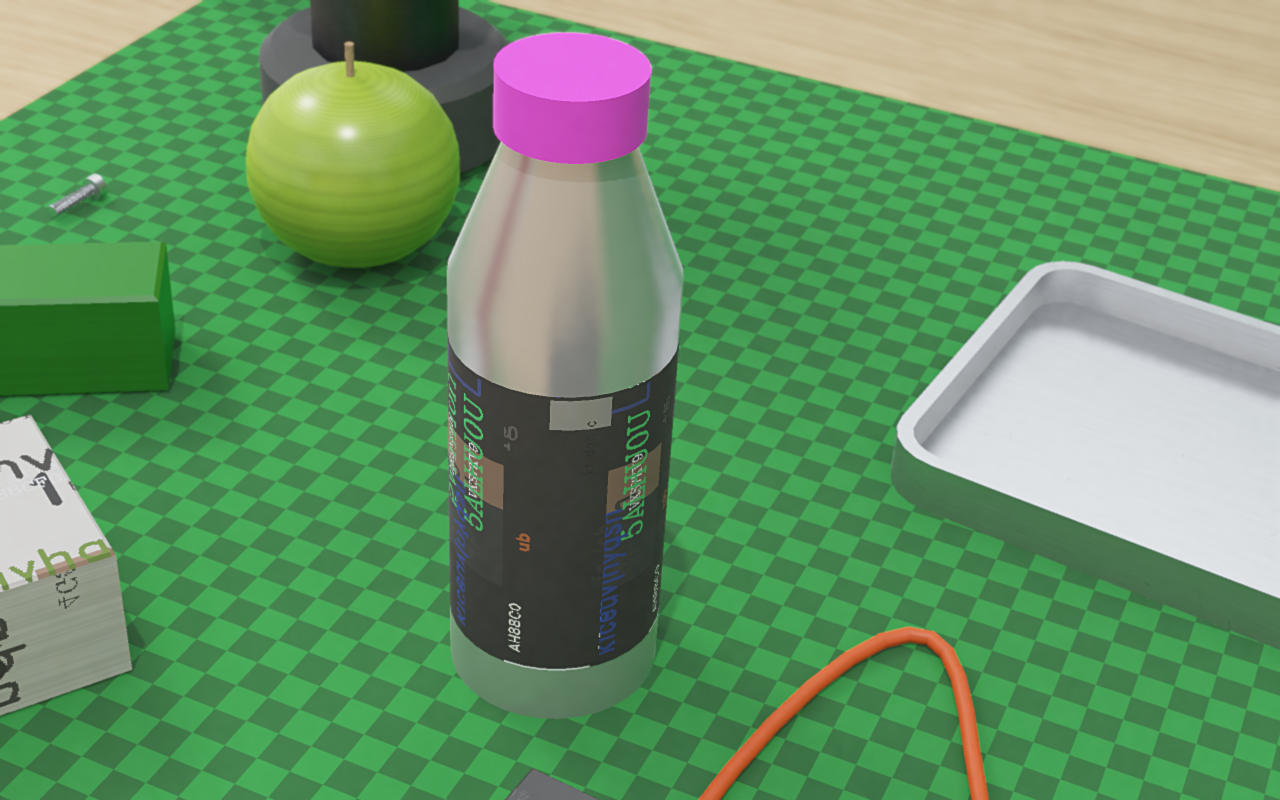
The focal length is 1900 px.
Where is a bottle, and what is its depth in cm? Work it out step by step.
Pixel: (561, 387)
Edges: (447, 375), (676, 375)
Apparent span = 676 - 447 = 229 px
True span ~ 4.7 cm
Depth = focal length * true span / apparent span = 1900 * 4.7 / 229 = 39.0 cm
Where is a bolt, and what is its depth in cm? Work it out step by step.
Pixel: (88, 190)
Edges: (48, 211), (105, 182)
Apparent span = sqrt((105 - 48)**2 + (211 - 182)**2) = 64 px
True span ~ 2.1 cm
Depth = focal length * true span / apparent span = 1900 * 2.1 / 64 = 62.3 cm
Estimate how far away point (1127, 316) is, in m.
0.573
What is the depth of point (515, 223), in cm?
36.6
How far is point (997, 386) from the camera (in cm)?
54.1
